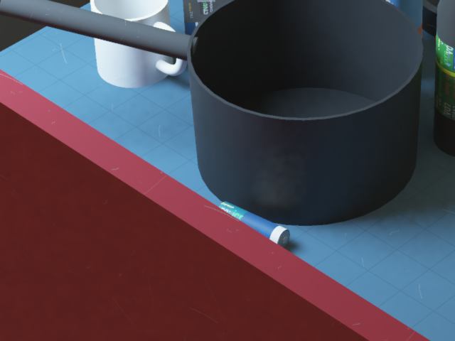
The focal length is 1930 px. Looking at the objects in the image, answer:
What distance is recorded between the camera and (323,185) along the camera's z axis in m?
1.601

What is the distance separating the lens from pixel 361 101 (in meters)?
1.756

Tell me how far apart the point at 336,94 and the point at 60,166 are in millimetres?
728

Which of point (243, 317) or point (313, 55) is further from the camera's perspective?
point (313, 55)

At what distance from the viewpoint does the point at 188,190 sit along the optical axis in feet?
3.329

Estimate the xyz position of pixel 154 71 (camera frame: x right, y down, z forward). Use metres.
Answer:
(-0.068, -0.092, 1.789)

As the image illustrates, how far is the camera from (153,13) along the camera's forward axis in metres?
1.753

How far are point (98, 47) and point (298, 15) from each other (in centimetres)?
19.4

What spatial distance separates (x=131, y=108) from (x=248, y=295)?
0.800 metres

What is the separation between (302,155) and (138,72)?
10.28 inches

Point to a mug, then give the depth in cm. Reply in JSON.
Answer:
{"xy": [132, 60], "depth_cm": 177.4}

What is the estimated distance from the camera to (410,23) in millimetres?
1655

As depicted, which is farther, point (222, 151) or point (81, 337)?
point (222, 151)

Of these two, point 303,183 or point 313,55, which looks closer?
point 303,183

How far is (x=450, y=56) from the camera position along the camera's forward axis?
1.631 metres

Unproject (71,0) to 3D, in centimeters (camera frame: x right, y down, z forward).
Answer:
(-18.3, -19.9, 225.8)

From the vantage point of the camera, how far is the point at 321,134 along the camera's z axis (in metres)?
1.566

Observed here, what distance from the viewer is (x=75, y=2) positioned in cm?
226.4
